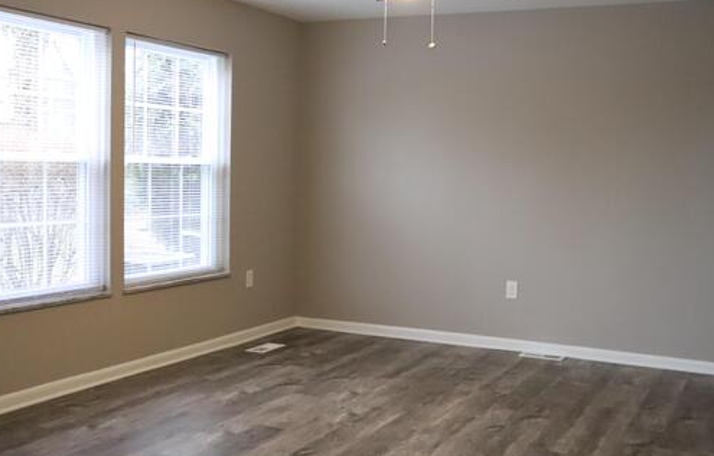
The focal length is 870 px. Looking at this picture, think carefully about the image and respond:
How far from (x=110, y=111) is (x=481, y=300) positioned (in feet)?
9.60

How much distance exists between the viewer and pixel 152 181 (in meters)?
5.25

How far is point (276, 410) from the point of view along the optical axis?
14.5 ft

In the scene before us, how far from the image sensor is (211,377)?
16.6 feet

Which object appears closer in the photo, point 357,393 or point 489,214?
point 357,393

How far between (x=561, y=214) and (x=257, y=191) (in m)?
2.13

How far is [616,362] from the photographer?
582 cm

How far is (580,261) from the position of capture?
595 centimetres

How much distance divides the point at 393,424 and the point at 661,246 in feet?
8.06

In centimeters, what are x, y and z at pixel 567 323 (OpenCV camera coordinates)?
(143, 65, 600)

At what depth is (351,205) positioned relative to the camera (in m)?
6.65

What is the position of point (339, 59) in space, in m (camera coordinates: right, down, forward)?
(-0.13, -1.28, 6.62)

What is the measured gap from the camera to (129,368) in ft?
16.5

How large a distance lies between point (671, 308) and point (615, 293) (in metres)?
0.36

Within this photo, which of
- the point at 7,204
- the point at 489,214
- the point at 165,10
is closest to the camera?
the point at 7,204

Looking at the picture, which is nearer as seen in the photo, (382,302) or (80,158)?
(80,158)

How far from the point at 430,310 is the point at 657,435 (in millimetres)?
2361

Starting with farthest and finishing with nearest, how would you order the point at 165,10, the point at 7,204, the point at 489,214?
the point at 489,214
the point at 165,10
the point at 7,204

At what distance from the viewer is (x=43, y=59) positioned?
4.42 m

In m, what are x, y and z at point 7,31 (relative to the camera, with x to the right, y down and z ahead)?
(-1.72, -0.97, 4.21)

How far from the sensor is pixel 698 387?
5237mm

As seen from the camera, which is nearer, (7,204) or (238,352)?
(7,204)

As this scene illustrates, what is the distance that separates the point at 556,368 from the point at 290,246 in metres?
2.24
